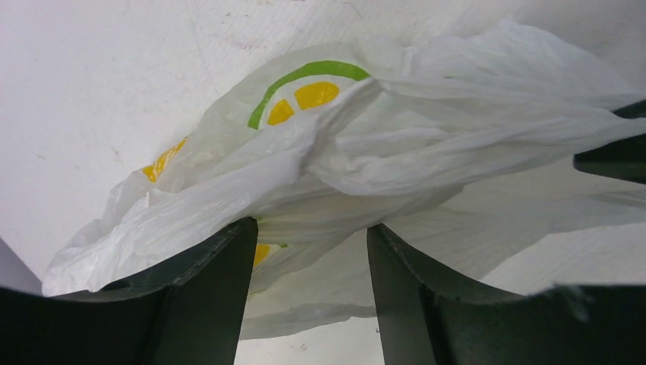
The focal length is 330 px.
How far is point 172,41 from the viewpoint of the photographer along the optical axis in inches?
11.08

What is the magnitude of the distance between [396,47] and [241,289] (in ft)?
0.546

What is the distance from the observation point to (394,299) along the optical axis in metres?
0.093

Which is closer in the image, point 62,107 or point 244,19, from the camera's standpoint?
point 244,19

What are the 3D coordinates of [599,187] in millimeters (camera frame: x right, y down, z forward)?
(169, 0, 197)

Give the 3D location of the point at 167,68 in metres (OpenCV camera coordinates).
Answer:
(-0.136, -0.106, 0.291)

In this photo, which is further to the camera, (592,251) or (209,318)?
(592,251)

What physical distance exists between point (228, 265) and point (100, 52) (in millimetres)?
317

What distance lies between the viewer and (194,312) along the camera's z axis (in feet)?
0.266

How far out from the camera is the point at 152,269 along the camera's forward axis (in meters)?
0.086

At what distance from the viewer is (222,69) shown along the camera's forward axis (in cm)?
27.1

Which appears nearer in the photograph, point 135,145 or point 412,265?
point 412,265

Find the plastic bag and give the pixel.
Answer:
(366, 152)

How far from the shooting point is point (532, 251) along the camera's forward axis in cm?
22.0

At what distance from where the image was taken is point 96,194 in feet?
1.234

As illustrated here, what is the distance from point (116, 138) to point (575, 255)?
1.346ft

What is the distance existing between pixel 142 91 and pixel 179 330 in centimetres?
30.0

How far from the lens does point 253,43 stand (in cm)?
25.5
